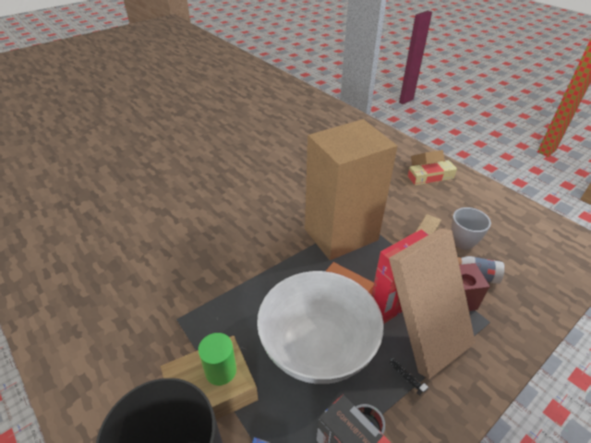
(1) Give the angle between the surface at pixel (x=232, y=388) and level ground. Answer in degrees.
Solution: 1
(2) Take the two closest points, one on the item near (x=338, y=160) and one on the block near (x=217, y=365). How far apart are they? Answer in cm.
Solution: 26
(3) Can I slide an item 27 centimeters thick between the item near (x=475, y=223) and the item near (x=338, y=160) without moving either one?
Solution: no
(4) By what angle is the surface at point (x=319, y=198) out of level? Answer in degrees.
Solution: 90
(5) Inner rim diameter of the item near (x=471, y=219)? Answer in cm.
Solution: 7
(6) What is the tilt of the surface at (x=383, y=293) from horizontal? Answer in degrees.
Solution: 89
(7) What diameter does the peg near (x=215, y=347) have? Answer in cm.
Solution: 5
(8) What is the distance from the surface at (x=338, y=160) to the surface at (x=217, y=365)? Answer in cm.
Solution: 37
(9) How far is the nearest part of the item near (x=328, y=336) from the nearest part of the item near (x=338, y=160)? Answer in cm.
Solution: 9
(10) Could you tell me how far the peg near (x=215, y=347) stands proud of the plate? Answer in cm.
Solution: 6
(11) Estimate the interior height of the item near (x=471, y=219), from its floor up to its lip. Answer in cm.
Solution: 6
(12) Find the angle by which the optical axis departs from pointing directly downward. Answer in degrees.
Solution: 47
